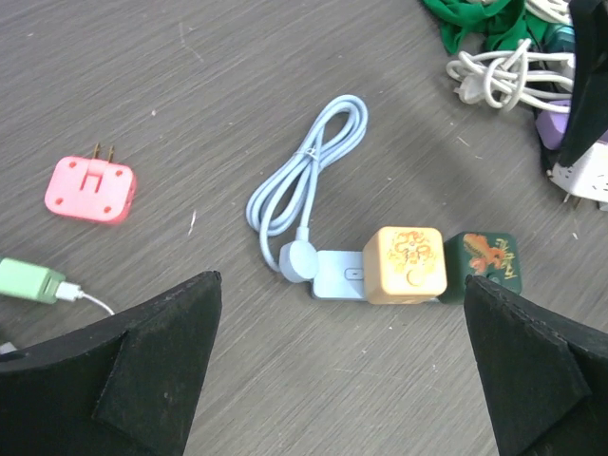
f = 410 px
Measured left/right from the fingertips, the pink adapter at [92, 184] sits 22.6 centimeters left.
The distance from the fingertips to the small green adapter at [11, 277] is 30.3 centimeters.
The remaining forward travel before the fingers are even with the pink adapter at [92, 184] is 18.3 centimeters.
